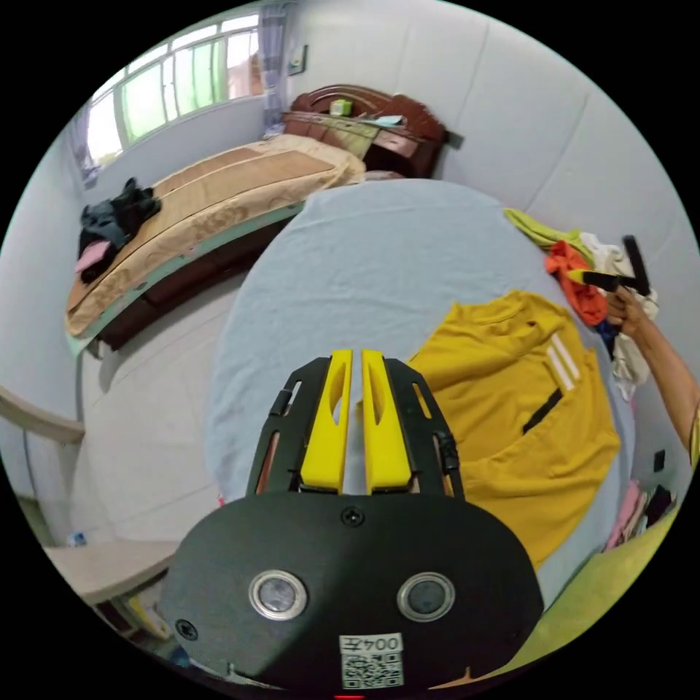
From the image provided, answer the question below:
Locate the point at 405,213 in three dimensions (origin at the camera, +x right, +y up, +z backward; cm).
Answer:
(12.5, 34.9, -41.5)

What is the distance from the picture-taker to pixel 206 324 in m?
1.168

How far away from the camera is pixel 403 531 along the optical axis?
0.042 meters

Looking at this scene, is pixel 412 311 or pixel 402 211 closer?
pixel 412 311

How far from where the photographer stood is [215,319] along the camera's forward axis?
1190 millimetres

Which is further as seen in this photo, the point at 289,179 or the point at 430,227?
the point at 289,179

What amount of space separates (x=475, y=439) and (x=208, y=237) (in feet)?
4.988

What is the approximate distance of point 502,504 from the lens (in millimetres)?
197

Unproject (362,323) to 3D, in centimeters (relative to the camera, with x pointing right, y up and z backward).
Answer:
(1.2, 4.9, -28.7)

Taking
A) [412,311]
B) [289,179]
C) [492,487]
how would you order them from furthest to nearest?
1. [289,179]
2. [412,311]
3. [492,487]

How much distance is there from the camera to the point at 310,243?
33.7 cm

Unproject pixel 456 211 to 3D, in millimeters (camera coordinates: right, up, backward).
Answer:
(299, 431, -466)

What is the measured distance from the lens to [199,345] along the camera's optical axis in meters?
1.107

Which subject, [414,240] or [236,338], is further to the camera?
[414,240]

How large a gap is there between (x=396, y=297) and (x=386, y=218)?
23.2cm

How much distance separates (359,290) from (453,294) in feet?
0.563

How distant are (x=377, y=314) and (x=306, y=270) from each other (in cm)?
13.7

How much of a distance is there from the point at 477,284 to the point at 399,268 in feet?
0.562

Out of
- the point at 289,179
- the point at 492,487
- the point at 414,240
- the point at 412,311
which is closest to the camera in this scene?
the point at 492,487

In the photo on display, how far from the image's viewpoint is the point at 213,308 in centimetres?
122.4

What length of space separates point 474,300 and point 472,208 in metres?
0.453

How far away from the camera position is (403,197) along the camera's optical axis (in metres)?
0.452

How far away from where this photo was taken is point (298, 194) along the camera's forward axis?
3.454ft
